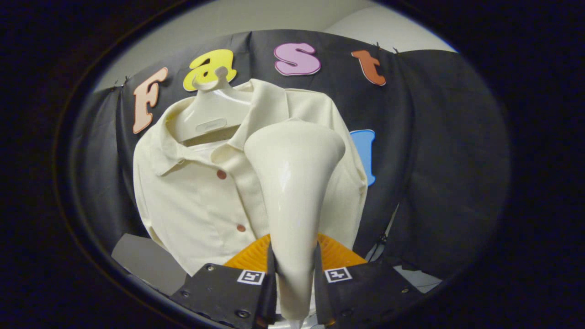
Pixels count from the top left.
How much distance separates the camera from the cream short-sleeved shirt @ 196,196? Roughly is fine.
18 cm
Is the cream garment steamer @ 295,183 located more distant from the camera compared to point 369,235?
no
For this image, determine the depth of point 292,84. Roughly is fine.
48 cm
Which is further off, point 285,251 or point 335,86?
point 335,86
Calculate the distance from the cream garment steamer @ 295,183 to point 292,84. Roughly is fine.
54 cm
Point 385,106 is how far from the camera? Roughly is fine.
55 cm
is point 378,219 more distant from the lens than point 381,254
no
Give an estimate of the distance between the cream short-sleeved shirt @ 196,196 and point 381,254. Roughly is fine.
132 cm
